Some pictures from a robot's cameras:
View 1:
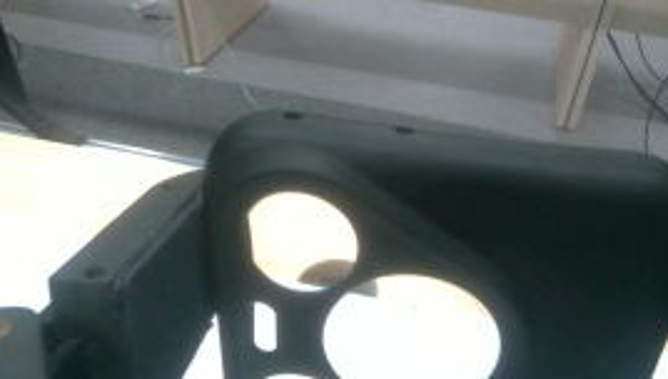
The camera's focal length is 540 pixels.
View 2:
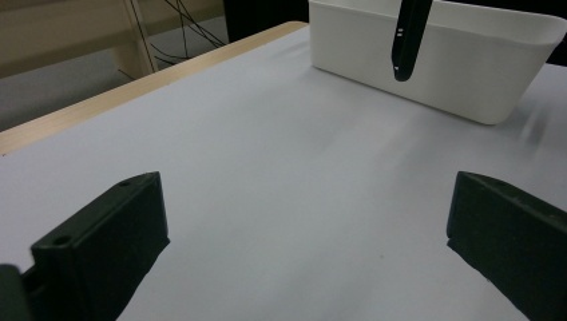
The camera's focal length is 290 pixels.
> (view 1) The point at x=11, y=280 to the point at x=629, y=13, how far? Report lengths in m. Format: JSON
{"estimate_m": 1.42}
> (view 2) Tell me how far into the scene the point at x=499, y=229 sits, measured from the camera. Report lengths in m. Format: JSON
{"estimate_m": 0.07}
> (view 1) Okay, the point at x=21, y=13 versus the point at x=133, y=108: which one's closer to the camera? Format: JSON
{"estimate": "point at x=133, y=108"}
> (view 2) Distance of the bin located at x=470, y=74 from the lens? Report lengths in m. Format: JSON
{"estimate_m": 0.30}
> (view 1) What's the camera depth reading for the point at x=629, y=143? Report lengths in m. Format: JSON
{"estimate_m": 1.50}
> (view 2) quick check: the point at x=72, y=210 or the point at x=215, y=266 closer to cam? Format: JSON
{"estimate": "point at x=215, y=266"}
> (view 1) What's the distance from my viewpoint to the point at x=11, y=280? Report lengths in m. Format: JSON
{"estimate_m": 0.31}
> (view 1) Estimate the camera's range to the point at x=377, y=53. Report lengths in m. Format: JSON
{"estimate_m": 1.89}
